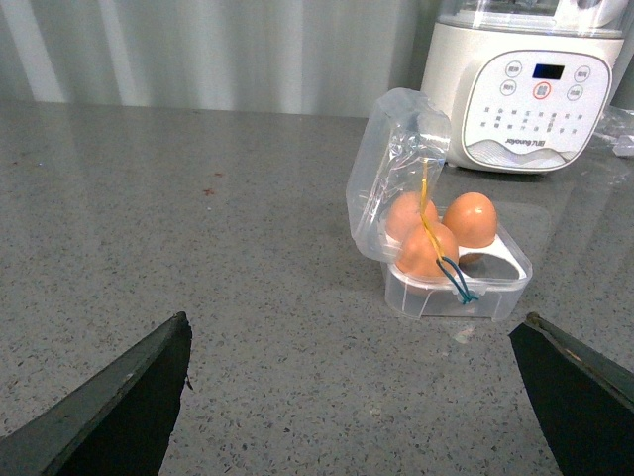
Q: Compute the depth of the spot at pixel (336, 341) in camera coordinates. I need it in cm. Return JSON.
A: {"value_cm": 25.4}
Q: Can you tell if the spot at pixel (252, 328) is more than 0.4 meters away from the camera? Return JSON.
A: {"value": false}
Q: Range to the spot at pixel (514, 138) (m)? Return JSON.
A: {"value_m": 0.459}
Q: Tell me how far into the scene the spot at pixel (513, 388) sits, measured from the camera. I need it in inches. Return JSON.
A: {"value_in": 9.0}
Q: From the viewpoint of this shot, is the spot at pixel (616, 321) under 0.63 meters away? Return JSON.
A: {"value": true}
